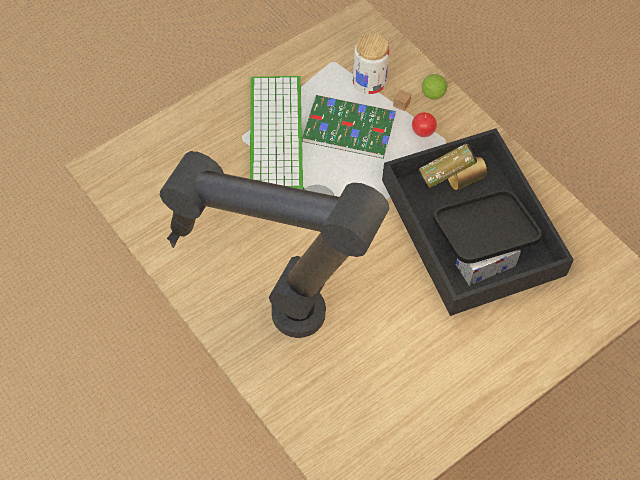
Along its longest axis, the book measures 0.21 metres.
A gripper closing on the jar needs an opening of about 0.08 metres.
A straight line from the keyboard near 276,130 to the jar near 371,63 would be 0.29 metres long.
A ruler laid along the jar would read about 0.16 metres.
